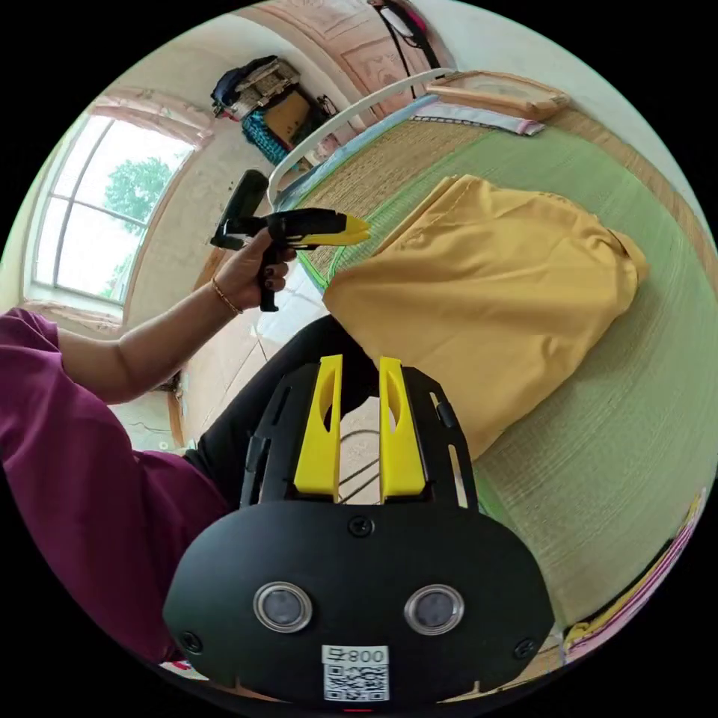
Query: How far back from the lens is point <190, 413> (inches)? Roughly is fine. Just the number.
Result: 93
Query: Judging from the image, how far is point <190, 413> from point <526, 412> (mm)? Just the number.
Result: 3503
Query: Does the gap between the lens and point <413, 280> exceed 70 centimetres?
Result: no
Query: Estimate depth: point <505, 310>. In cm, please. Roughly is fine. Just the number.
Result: 23
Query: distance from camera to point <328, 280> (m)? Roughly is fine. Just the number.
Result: 0.38
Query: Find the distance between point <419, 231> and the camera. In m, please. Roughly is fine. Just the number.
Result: 0.29
